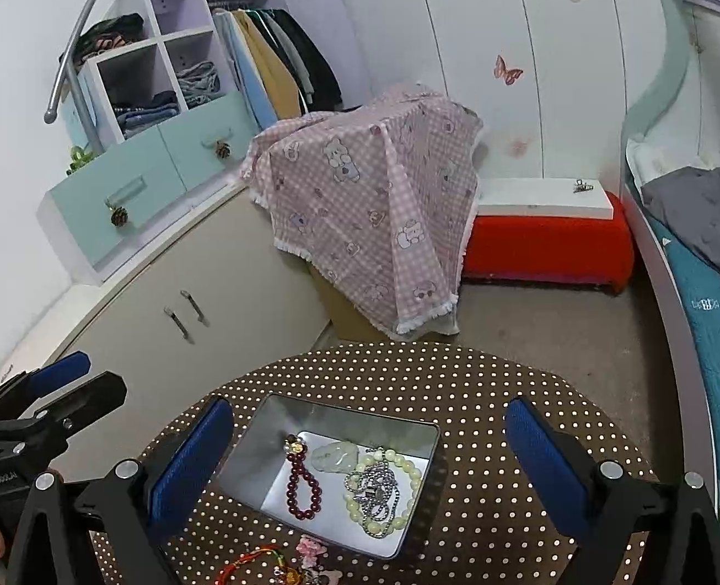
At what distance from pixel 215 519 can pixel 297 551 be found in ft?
0.293

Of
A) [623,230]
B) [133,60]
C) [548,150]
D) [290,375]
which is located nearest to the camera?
[290,375]

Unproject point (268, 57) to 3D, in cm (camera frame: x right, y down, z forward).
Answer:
(-32.8, -84.3, 97.5)

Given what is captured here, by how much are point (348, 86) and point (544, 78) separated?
0.837 metres

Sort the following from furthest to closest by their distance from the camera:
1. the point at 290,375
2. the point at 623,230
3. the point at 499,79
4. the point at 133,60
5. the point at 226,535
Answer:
the point at 499,79 → the point at 623,230 → the point at 133,60 → the point at 290,375 → the point at 226,535

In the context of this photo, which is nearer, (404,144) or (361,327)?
(404,144)

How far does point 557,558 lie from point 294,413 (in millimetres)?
235

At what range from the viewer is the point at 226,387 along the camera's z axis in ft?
1.227

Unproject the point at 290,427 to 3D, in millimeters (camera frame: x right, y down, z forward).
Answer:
(-60, 116, 275)

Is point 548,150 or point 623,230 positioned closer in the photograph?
point 623,230

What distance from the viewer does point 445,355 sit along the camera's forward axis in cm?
32.4

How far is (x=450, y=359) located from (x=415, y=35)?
1393mm

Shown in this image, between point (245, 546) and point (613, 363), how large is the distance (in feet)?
3.917

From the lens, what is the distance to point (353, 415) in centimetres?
22.9

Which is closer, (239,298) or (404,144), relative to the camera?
(404,144)

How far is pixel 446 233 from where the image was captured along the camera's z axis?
1.091 meters

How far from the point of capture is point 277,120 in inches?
41.79

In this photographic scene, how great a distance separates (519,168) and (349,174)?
881mm

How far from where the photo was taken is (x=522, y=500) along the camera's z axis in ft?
0.630

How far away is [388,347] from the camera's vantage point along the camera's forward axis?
1.173 feet

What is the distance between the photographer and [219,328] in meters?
0.919

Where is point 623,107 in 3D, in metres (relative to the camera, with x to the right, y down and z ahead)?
(1.056, -0.765, 0.909)

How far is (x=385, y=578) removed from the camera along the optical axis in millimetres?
175
